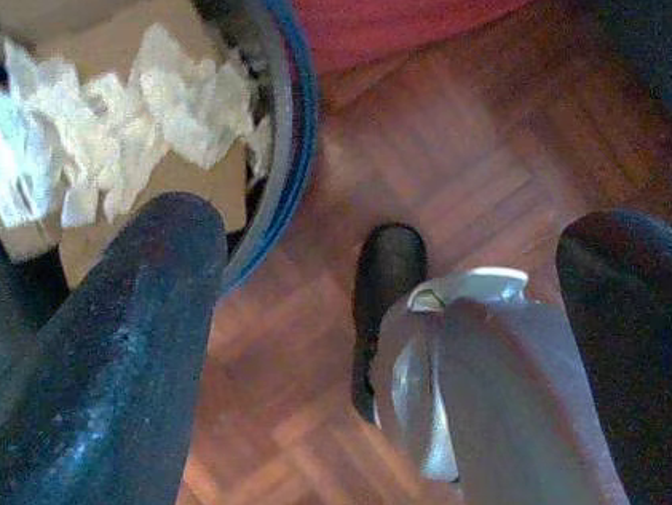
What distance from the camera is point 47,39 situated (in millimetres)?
476

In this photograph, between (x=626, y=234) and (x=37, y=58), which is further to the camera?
(x=37, y=58)

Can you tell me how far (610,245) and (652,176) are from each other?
2.078ft

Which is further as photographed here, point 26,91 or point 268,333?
point 268,333

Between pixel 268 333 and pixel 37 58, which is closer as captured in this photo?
pixel 37 58

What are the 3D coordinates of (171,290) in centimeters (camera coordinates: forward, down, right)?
(7.5, 0.4, -1.9)

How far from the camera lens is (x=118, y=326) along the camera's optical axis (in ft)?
0.216

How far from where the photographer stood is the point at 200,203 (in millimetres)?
97

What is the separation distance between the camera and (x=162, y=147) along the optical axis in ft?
1.688

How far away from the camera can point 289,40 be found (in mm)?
411

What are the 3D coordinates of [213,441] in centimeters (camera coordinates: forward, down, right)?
(67.8, 19.3, -12.7)

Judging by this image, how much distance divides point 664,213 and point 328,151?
13.82 inches

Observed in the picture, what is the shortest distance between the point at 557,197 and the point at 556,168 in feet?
0.096

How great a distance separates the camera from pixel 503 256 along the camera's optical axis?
0.657m

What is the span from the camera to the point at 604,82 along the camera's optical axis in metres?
0.641

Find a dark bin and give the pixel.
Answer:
[256, 56]

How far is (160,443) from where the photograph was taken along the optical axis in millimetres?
72

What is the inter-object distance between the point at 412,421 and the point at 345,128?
377 mm

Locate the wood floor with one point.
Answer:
(503, 168)
